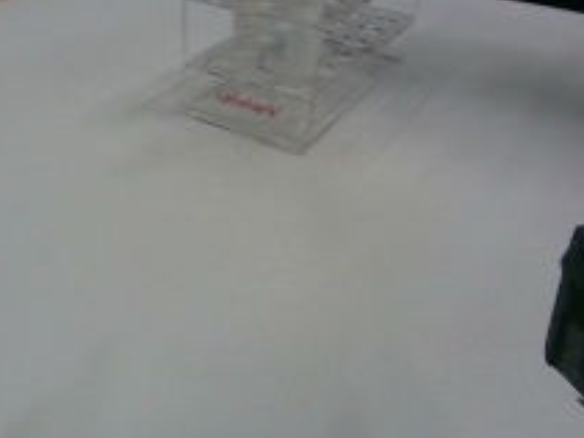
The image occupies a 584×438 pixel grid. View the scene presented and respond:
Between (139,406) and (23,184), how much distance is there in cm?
14.4

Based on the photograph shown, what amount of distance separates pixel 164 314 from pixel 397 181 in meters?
0.145

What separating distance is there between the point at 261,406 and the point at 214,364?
23 mm

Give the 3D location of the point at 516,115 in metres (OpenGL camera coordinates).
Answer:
(0.131, 0.062, -0.383)

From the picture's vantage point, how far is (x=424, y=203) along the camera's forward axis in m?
0.299

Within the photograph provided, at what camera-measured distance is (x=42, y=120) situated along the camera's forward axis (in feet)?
1.079

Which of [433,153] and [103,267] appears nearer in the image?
[103,267]

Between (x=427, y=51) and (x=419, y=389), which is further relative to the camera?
(x=427, y=51)

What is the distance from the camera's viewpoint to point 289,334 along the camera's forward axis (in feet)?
0.729

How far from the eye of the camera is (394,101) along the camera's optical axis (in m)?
0.387

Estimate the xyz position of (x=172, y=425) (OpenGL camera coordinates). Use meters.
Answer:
(-0.038, -0.065, -0.185)

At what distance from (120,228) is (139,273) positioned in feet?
0.102

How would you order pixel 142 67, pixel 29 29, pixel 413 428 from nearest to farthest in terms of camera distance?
pixel 413 428
pixel 142 67
pixel 29 29

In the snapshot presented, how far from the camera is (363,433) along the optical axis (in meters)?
0.192

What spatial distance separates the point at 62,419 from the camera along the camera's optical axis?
18.1 cm

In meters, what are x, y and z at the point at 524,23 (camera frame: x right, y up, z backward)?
(0.184, 0.158, -0.520)

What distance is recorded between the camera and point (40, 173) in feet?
0.942

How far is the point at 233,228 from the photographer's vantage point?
0.269 meters

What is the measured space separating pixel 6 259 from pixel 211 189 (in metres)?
0.101

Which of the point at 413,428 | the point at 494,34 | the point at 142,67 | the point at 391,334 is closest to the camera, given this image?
the point at 413,428

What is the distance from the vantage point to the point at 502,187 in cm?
31.7

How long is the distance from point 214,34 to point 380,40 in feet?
0.427

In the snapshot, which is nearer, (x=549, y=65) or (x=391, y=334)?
(x=391, y=334)
